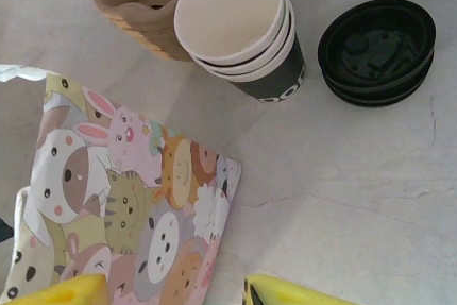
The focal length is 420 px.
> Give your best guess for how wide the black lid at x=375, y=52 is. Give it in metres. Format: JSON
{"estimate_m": 0.090}
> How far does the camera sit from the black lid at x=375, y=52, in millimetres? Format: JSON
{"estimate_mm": 360}
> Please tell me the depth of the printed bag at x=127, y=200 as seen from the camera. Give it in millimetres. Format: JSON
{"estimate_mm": 253}
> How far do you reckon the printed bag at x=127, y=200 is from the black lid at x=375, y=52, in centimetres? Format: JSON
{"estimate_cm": 25.7}
